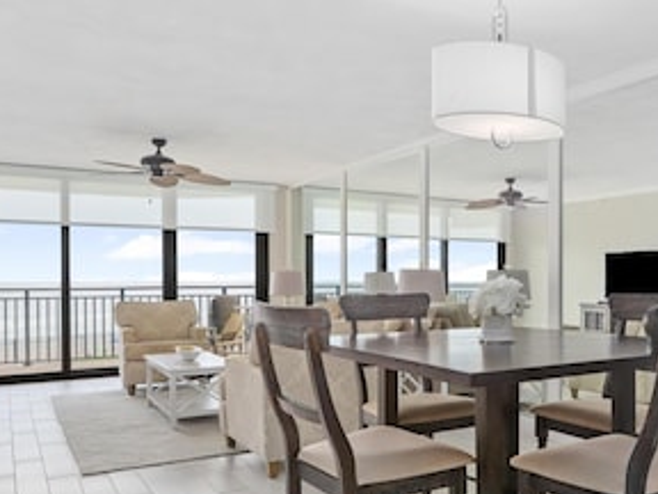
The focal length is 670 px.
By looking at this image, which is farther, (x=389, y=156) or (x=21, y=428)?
(x=389, y=156)

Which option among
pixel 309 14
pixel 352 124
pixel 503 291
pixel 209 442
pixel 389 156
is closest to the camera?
pixel 503 291

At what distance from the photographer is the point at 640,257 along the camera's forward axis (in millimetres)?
7834

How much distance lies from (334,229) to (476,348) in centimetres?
682

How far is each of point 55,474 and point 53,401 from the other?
2.41m

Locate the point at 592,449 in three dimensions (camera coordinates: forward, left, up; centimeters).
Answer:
(188, -79, -61)

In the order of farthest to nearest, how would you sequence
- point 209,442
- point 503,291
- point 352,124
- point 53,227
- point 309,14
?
point 53,227 → point 352,124 → point 209,442 → point 309,14 → point 503,291

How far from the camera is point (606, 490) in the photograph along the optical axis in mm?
1603

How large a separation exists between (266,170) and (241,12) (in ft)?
15.1

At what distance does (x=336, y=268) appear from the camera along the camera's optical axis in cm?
921

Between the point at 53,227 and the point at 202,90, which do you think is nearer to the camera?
the point at 202,90

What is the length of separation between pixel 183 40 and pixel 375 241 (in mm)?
5660

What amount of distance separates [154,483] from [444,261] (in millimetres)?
6869

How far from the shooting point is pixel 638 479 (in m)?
1.52

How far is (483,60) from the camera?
92.4 inches

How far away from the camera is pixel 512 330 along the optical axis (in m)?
2.66

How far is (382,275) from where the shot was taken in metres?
6.97

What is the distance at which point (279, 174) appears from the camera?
831 centimetres

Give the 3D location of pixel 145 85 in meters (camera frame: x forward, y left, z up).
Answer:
(4.74, 1.20, 1.07)

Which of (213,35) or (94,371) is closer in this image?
(213,35)

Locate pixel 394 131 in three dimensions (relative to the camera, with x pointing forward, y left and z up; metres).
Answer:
(5.86, -0.60, 1.00)

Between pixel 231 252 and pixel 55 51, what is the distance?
16.6 ft

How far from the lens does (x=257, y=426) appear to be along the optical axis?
3.87 m
